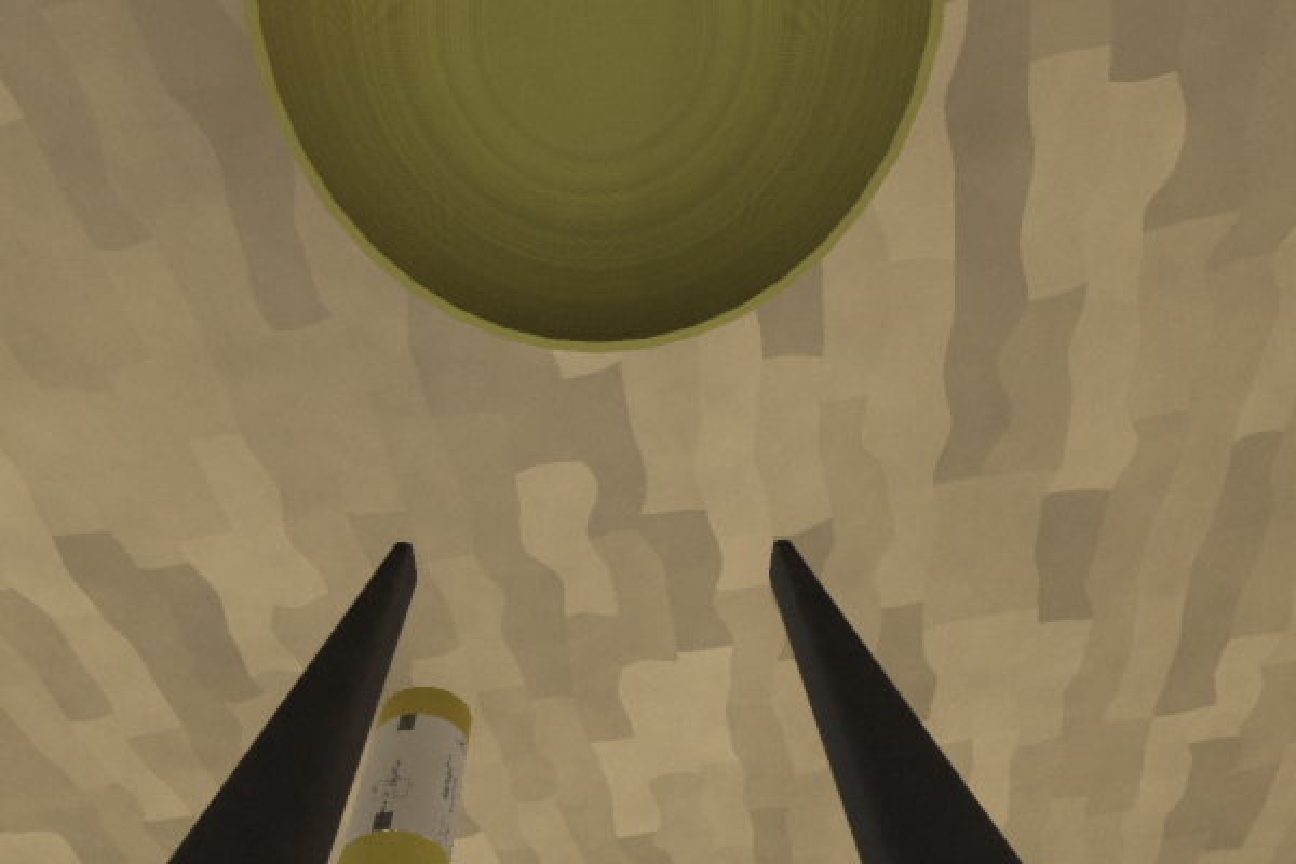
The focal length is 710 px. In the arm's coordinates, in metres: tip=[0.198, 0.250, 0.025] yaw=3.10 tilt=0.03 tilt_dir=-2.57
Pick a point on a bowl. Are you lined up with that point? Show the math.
Bowl: at (595, 91)
Going straight down, the gripper lands at: (585, 346)
Error right in the picture ≈ 0.004 m
Error up in the picture ≈ 0.082 m
Picture right, in the arm's axes = (cos(yaw), sin(yaw)) = (cos(3.10), sin(3.10)) = (-0.999, 0.042)
Picture up, in the arm's axes = (-sin(yaw), cos(yaw)) = (-0.042, -0.999)
Move = error right * picture right + error up * picture up = 0.004 * (-0.999, 0.042) + 0.082 * (-0.042, -0.999) = (-0.007, -0.082) m
Target = tip + move = (0.198, 0.250) + (-0.007, -0.082) = (0.191, 0.168) m
Length of the move = sqrt((-0.007)^2 + (-0.082)^2) = 0.082 m
Lined up (within 0.02 m)? 0.082 >= 0.02, so no
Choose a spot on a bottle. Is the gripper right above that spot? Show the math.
Bottle: at (402, 817)
Going straight down, the gripper lands at: (585, 346)
Error right in the picture ≈ -0.071 m
Error up in the picture ≈ -0.166 m
Picture right, in the arm's axes = (cos(yaw), sin(yaw)) = (cos(3.10), sin(3.10)) = (-0.999, 0.042)
Picture up, in the arm's axes = (-sin(yaw), cos(yaw)) = (-0.042, -0.999)
Move = error right * picture right + error up * picture up = -0.071 * (-0.999, 0.042) + (-0.166) * (-0.042, -0.999) = (0.078, 0.163) m
Target = tip + move = (0.198, 0.250) + (0.078, 0.163) = (0.276, 0.413) m
Length of the move = sqrt(0.078^2 + 0.163^2) = 0.181 m
Lined up (within 0.02 m)? 0.181 >= 0.02, so no
